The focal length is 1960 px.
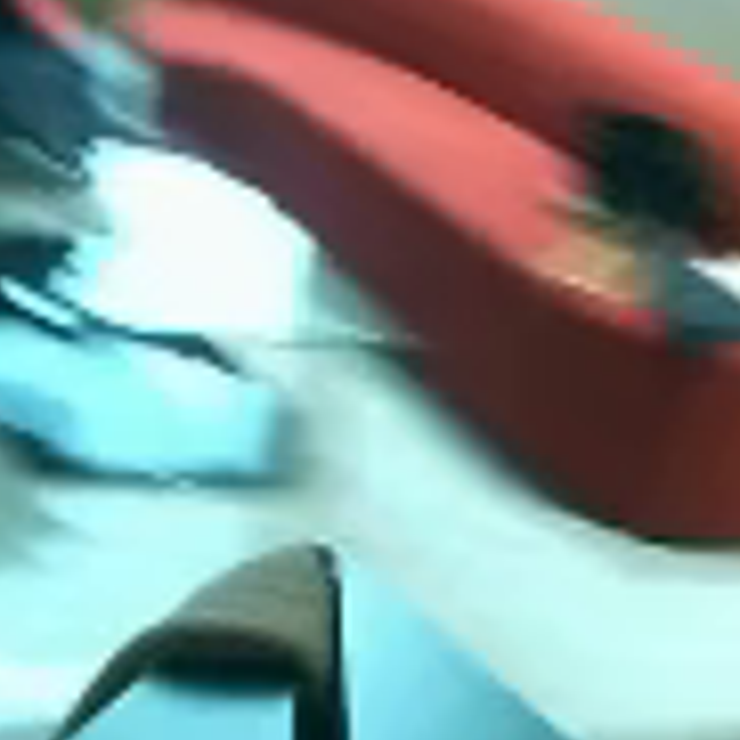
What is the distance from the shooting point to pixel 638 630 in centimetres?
168.2

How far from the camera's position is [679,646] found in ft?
5.473

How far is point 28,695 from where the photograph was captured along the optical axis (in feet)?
4.529

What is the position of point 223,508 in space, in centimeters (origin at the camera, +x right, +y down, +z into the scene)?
(-12.9, 12.2, 172.3)

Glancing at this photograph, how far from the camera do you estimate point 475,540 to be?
1.780 meters

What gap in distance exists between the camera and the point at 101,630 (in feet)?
4.874

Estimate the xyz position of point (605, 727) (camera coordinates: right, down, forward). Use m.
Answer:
(0.181, 0.275, 1.520)

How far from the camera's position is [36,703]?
137.4cm

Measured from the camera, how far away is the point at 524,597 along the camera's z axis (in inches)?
66.87

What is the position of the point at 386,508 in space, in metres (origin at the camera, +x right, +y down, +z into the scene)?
(0.015, 0.127, 1.801)

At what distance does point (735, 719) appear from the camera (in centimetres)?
157.4

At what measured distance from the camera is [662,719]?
154.7 cm
